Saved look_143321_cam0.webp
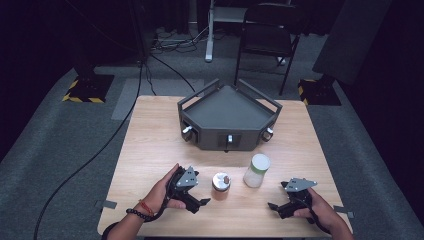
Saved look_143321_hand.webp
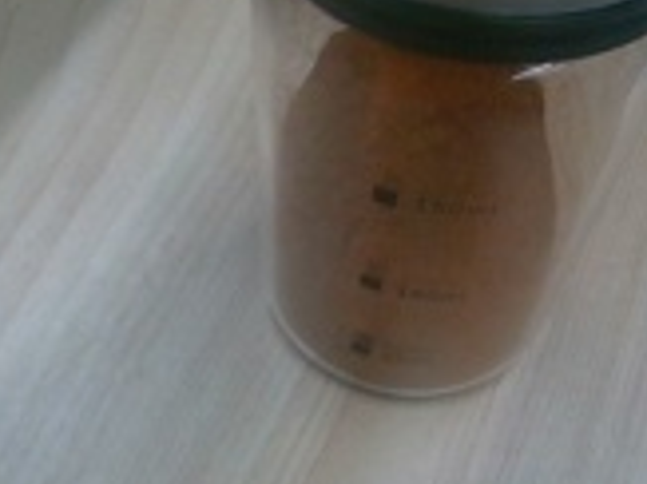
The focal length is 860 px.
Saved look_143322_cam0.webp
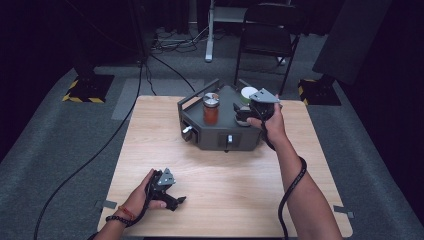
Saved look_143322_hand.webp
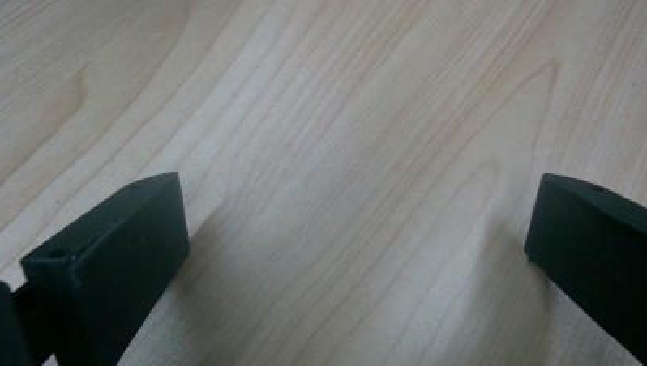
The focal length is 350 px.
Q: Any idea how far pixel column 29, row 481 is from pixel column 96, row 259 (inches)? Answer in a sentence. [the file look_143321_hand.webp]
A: The actual distance between pixel column 29, row 481 and pixel column 96, row 259 is close to 2.9 inches.
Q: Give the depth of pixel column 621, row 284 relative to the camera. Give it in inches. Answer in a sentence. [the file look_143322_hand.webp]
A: The estimated depth of pixel column 621, row 284 from the camera is 2.7 inches.
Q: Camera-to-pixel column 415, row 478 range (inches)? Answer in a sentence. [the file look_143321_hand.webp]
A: The distance between the camera and pixel column 415, row 478 comes out to 9.2 inches.
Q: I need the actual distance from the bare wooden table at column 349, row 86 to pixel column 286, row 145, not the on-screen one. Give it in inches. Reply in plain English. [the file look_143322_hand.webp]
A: Straight-line distance, the bare wooden table at column 349, row 86 to pixel column 286, row 145: 1.4 inches.
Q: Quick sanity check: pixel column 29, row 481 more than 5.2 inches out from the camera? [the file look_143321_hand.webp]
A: Yes.
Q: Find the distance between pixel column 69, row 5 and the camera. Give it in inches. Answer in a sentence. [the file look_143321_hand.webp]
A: Along the camera's viewing axis, pixel column 69, row 5 is 12.9 inches out.
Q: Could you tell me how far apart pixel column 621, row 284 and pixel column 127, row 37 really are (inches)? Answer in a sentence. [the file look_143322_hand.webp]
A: The Euclidean distance from pixel column 621, row 284 to pixel column 127, row 37 measures 7.1 inches.
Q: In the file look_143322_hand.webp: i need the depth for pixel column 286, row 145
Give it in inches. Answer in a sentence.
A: As far as I can tell, pixel column 286, row 145 is 5.2 inches from the camera.
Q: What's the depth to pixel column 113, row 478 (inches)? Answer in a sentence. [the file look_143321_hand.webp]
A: The photo places pixel column 113, row 478 at a depth of 8.9 inches.
